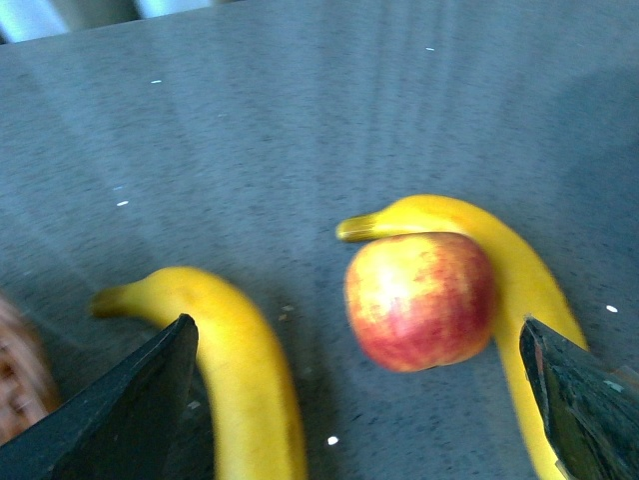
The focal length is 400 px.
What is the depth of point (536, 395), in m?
0.094
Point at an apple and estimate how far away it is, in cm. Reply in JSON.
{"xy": [420, 294], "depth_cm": 17.0}
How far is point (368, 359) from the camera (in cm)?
22.5
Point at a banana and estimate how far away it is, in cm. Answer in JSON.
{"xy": [258, 429], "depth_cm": 17.2}
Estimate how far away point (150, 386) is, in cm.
7.7
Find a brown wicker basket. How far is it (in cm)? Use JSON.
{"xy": [30, 397], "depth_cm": 14.2}
